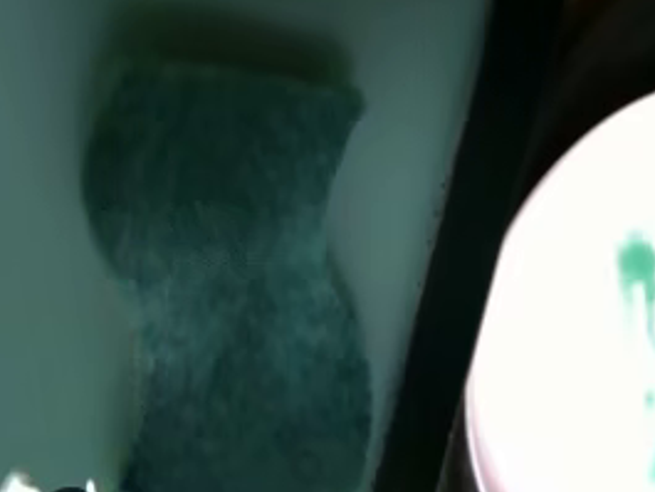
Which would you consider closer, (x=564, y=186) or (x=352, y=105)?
(x=352, y=105)

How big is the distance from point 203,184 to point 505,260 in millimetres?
95

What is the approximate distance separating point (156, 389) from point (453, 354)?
0.282 feet

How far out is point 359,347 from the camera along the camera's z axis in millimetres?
219

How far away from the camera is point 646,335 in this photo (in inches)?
10.09

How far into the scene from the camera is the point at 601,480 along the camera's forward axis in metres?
0.257

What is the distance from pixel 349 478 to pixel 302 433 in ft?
0.060

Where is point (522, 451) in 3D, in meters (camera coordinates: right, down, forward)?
(0.062, 0.065, 0.250)

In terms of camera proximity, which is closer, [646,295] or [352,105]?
[352,105]

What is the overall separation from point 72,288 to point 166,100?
5.9 centimetres

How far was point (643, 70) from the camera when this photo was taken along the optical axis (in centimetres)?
24.9

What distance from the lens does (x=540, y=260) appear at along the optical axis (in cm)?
24.6

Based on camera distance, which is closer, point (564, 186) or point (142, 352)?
point (142, 352)

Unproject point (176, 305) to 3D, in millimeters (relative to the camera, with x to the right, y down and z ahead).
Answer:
(-37, 15, 209)

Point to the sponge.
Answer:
(228,288)

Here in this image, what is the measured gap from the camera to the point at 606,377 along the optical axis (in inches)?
10.02

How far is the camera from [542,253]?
9.68 inches

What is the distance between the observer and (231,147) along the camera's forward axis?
8.08 inches
